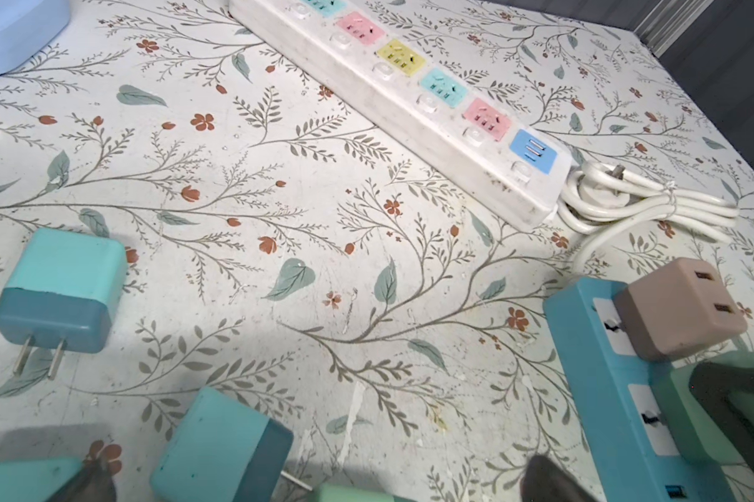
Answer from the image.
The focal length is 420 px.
Would packing the short turquoise plastic power strip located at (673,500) away shrink the tally of items left of the gripper in the camera's view? -> No
If someone at the camera is told to take the leftmost of the two, which do they pick, the blue cube socket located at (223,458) or the short turquoise plastic power strip? -> The blue cube socket
Suppose the blue cube socket gets bumped leftward in the photo. Does that move it toward the centre? -> No
